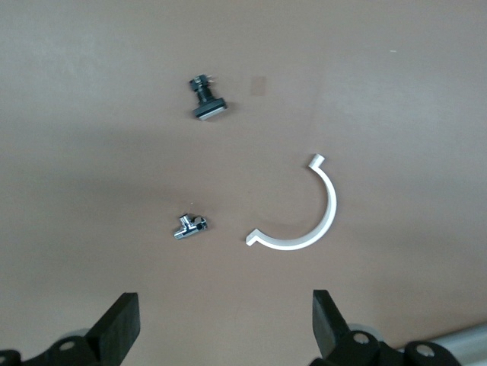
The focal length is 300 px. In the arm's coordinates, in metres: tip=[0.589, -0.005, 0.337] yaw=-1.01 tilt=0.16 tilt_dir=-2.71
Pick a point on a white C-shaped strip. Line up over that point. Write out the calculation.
White C-shaped strip: pixel (316, 233)
Where the gripper would land: (243, 173)
Offset right in the picture: about 0.124 m
Offset up in the picture: about -0.106 m
Picture right, in the arm's axes = (cos(yaw), sin(yaw)) = (cos(-1.01), sin(-1.01)) = (0.532, -0.847)
Picture up, in the arm's axes = (-sin(yaw), cos(yaw)) = (0.847, 0.532)
Move = offset right * picture right + offset up * picture up = 0.124 * (0.532, -0.847) + (-0.106) * (0.847, 0.532) = (-0.024, -0.161) m
Goal = tip + move = (0.589, -0.005) + (-0.024, -0.161) = (0.565, -0.166) m
Length of the move = sqrt((-0.024)^2 + (-0.161)^2) = 0.163 m
Lined up before the move (within 0.02 m)? 0.163 >= 0.02, so no
